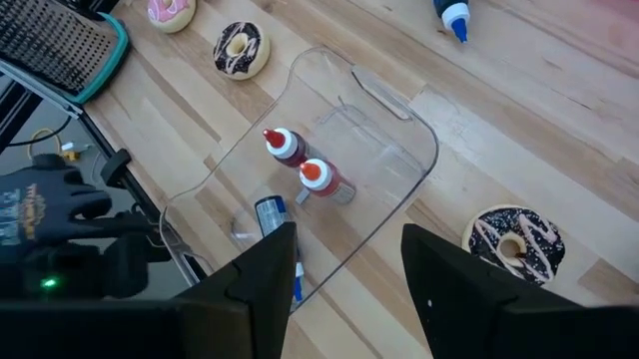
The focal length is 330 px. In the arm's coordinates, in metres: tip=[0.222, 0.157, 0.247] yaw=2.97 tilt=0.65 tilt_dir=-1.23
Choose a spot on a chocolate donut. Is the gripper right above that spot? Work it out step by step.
Chocolate donut: at (514, 241)
Where the gripper would land: (416, 243)
Gap right in the image ≈ 0.090 m
Gap up in the image ≈ 0.000 m
Image right, in the arm's axes = (cos(yaw), sin(yaw)) = (cos(2.97), sin(2.97)) = (-0.985, 0.171)
Image up, in the arm's axes = (-sin(yaw), cos(yaw)) = (-0.171, -0.985)
Move = gap right × image right + gap up × image up = 0.090 × (-0.985, 0.171) + 0.000 × (-0.171, -0.985) = (-0.089, 0.015) m
Target = tip + move = (0.222, 0.157) + (-0.089, 0.015) = (0.133, 0.172) m
Distance to move = √((-0.089)² + 0.015²) = 0.090 m
Lined up (within 0.02 m)? 0.090 ≥ 0.02, so no
